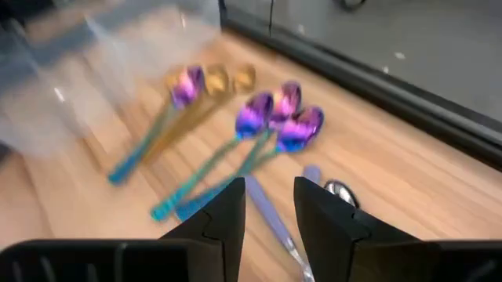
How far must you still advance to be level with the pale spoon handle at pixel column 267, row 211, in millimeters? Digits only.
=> 126
